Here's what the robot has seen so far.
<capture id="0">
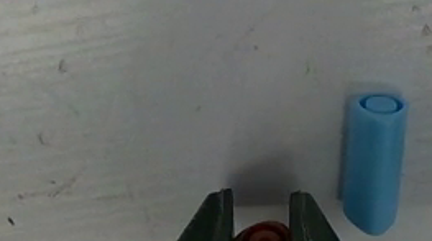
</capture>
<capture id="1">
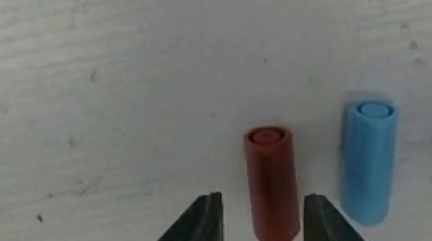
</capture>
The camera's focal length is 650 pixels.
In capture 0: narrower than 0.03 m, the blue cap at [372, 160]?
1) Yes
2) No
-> 1)
